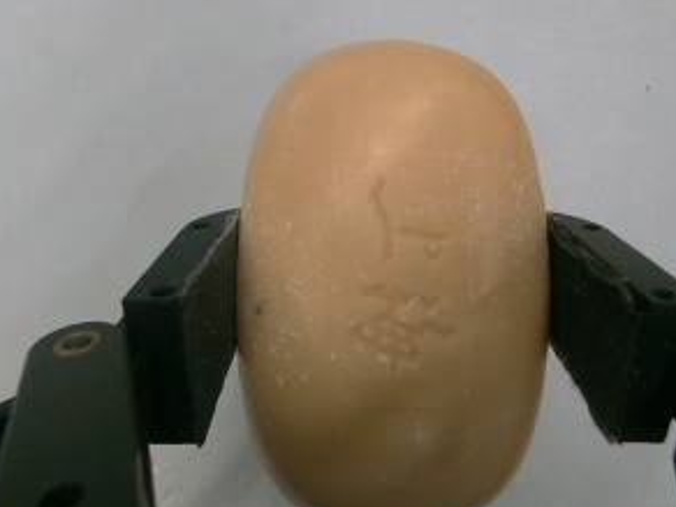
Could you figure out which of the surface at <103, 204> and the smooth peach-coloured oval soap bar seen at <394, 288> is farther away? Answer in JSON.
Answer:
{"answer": "surface at <103, 204>"}
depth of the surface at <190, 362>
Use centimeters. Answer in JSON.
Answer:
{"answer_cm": 7.6}
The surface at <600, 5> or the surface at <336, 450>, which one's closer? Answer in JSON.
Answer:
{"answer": "surface at <336, 450>"}
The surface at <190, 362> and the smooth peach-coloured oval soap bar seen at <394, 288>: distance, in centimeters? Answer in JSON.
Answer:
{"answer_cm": 3.4}
